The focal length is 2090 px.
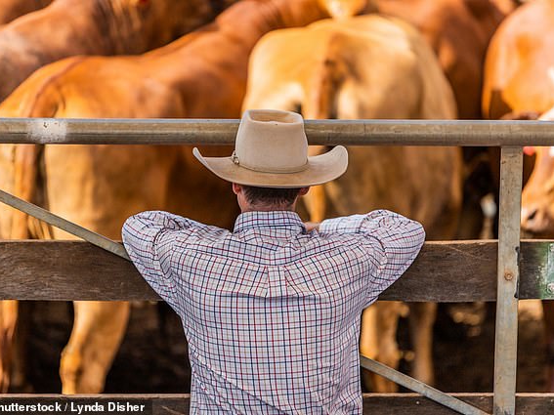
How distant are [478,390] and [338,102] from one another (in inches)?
85.2

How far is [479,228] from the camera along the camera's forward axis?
1179cm

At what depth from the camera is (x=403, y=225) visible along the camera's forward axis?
411cm

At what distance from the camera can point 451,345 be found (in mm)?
11294

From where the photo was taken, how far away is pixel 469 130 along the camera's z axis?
4108 millimetres

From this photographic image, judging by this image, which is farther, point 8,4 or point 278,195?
point 8,4

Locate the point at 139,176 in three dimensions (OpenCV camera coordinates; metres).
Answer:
(-0.56, -0.13, 8.53)

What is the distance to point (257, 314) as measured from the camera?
12.4ft

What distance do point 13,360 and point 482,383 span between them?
233cm

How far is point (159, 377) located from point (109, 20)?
6.24 ft

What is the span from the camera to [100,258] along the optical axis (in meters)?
4.25

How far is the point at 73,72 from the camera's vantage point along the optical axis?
339 inches

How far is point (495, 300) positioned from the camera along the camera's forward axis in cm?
428

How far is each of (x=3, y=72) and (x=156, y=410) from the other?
5.21 m

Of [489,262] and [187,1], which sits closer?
[489,262]

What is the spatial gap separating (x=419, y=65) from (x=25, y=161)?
211 cm

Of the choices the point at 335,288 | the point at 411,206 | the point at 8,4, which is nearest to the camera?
the point at 335,288

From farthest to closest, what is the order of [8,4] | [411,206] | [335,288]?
[8,4]
[411,206]
[335,288]

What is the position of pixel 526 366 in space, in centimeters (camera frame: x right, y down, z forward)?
(125, 80, 1049)

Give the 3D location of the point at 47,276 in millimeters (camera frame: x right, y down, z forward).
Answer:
(-467, 141, 4243)

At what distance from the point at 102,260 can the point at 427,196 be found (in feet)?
16.8

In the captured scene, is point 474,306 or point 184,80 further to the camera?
point 474,306

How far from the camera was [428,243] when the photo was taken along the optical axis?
4.27 m
